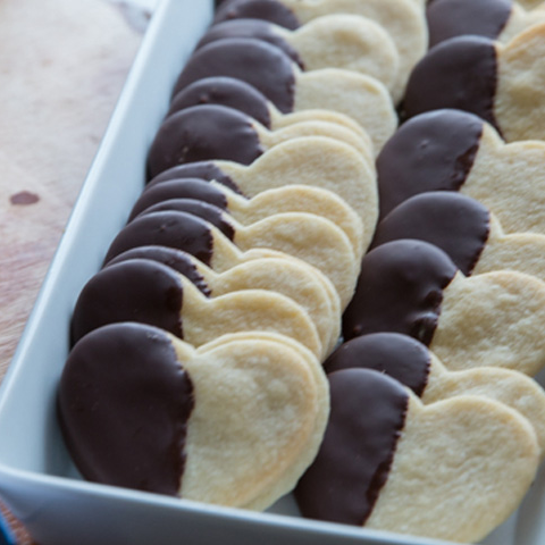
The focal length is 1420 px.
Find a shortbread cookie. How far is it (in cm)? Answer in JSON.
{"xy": [192, 412], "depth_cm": 34.6}
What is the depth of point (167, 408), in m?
0.35
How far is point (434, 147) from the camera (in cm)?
41.7
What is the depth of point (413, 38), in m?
0.47
